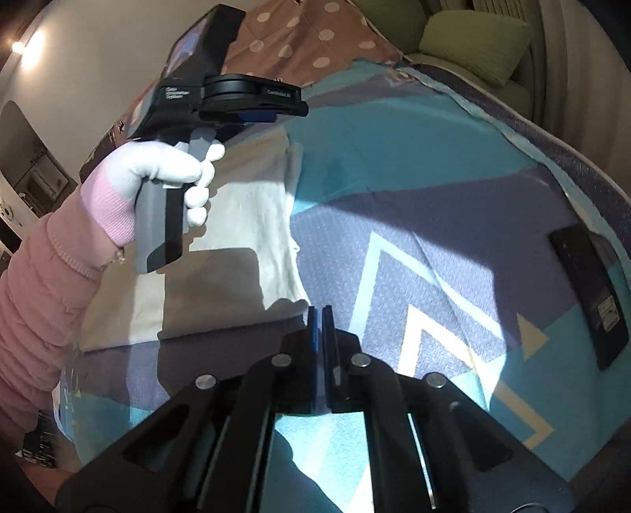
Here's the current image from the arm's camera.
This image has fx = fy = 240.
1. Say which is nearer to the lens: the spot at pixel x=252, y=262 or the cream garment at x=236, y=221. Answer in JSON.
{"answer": "spot at pixel x=252, y=262"}
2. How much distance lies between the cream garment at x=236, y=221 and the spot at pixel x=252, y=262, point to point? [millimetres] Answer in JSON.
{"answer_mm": 60}
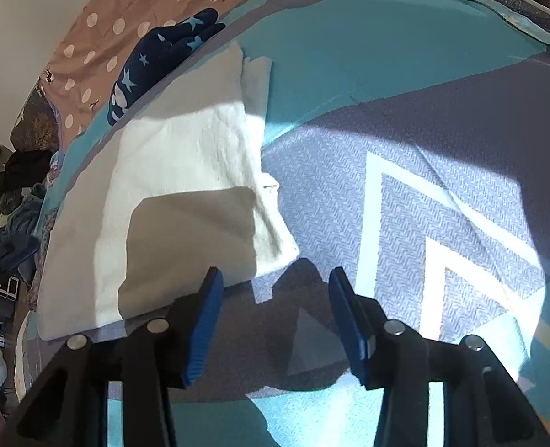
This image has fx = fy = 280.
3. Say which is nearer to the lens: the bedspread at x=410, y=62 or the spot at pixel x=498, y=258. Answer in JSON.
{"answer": "spot at pixel x=498, y=258"}
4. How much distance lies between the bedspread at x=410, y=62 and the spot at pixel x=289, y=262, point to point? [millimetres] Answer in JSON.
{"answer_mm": 201}
